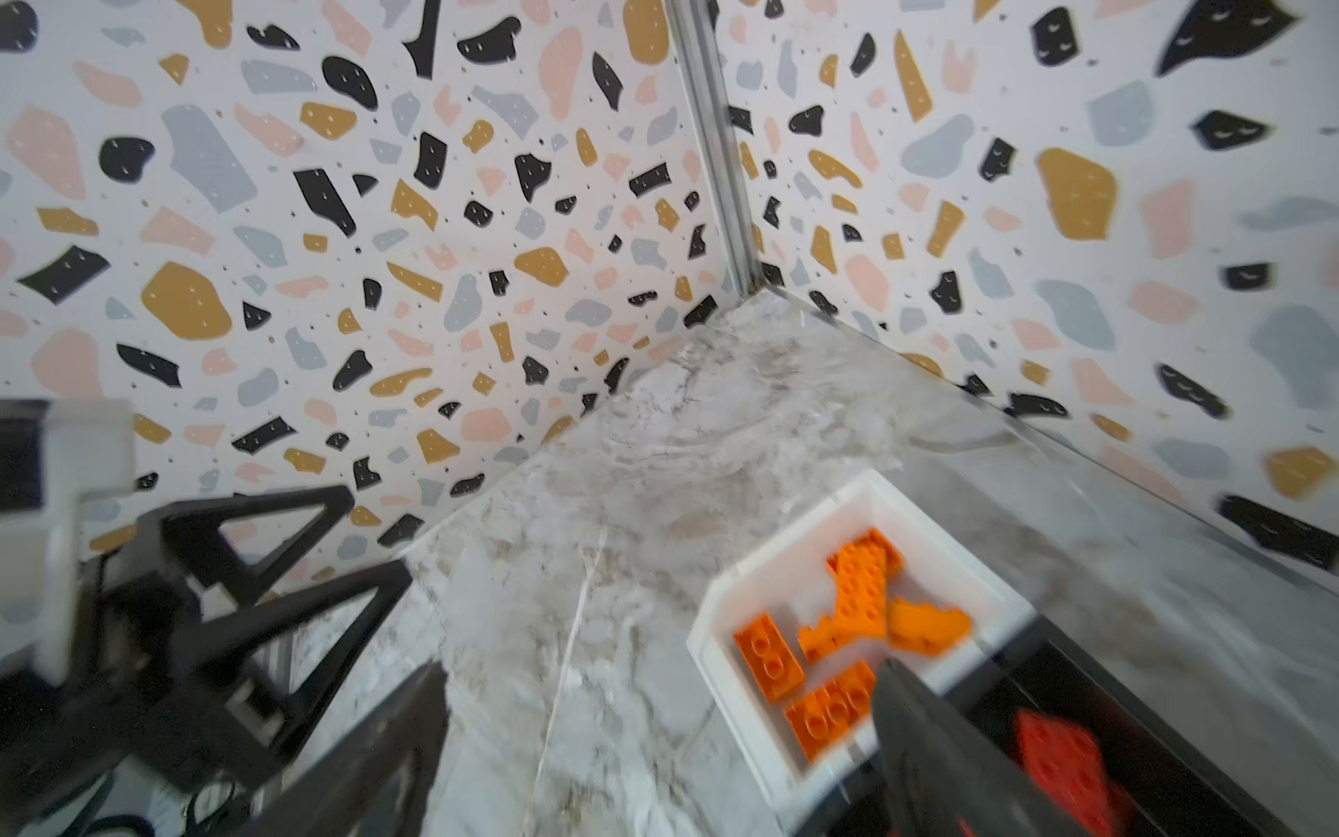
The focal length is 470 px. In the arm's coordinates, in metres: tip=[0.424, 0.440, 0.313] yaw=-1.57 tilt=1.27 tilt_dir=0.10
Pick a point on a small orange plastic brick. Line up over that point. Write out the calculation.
Small orange plastic brick: pixel (769, 658)
Spot straight below the gripper: below the picture
Gap right in the picture: about 0.001 m
Gap up in the picture: about 0.091 m
Picture right, in the arm's axes = (cos(yaw), sin(yaw)) = (cos(-1.57), sin(-1.57)) = (0.001, -1.000)
Picture up, in the arm's axes = (-sin(yaw), cos(yaw)) = (1.000, 0.001)
Move = gap right * picture right + gap up * picture up = 0.001 * (0.001, -1.000) + 0.091 * (1.000, 0.001) = (0.091, -0.001) m
Target = tip + move = (0.424, 0.440) + (0.091, -0.001) = (0.515, 0.439) m
Distance to move = sqrt(0.091^2 + (-0.001)^2) = 0.091 m
Lined up already (within 0.02 m)? 0.091 >= 0.02, so no
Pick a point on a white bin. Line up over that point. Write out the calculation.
White bin: pixel (778, 582)
Spot straight below the gripper: below the picture
Gap right in the picture: about 0.018 m
Gap up in the picture: about 0.132 m
Picture right, in the arm's axes = (cos(yaw), sin(yaw)) = (cos(-1.57), sin(-1.57)) = (0.001, -1.000)
Picture up, in the arm's axes = (-sin(yaw), cos(yaw)) = (1.000, 0.001)
Move = gap right * picture right + gap up * picture up = 0.018 * (0.001, -1.000) + 0.132 * (1.000, 0.001) = (0.132, -0.018) m
Target = tip + move = (0.424, 0.440) + (0.132, -0.018) = (0.556, 0.422) m
Distance to move = sqrt(0.132^2 + (-0.018)^2) = 0.133 m
Lined up already (within 0.02 m)? 0.133 >= 0.02, so no
